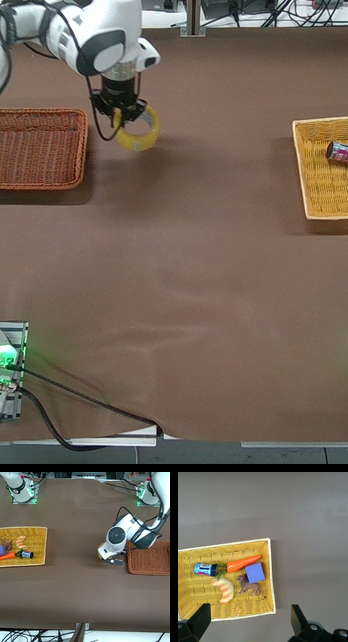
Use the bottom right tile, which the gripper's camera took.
The distance from the camera to the point at (190, 508) is 51.4 cm.
The distance from the camera to the yellow basket @ (182, 610) is 52.8 cm.
The distance from the camera to the point at (216, 510) is 51.7 cm.
The distance from the camera to the point at (253, 568) is 49.1 cm.
The distance from the camera to the point at (198, 559) is 54.5 cm.
The distance from the camera to the point at (278, 600) is 57.9 cm.
Seen from the camera, the point at (335, 547) lies at a depth of 54.7 cm.
